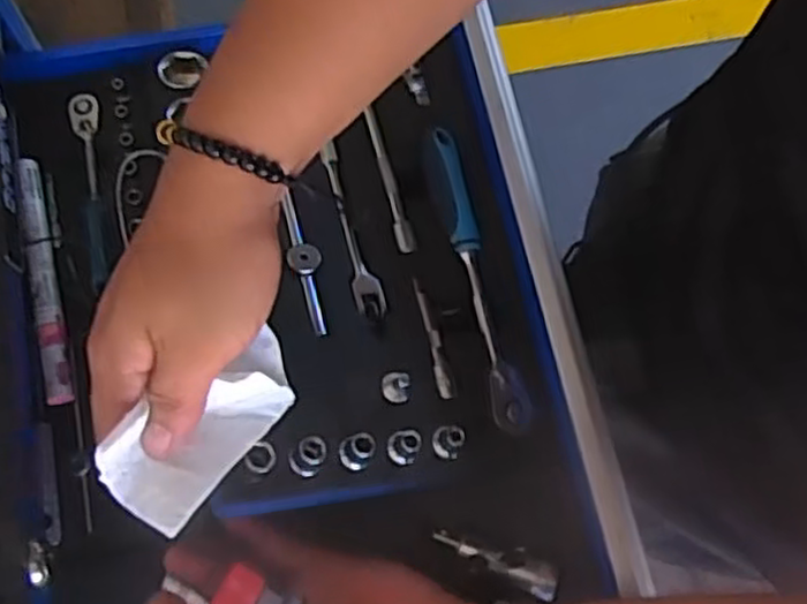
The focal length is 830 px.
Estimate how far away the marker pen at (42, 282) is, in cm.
45.6
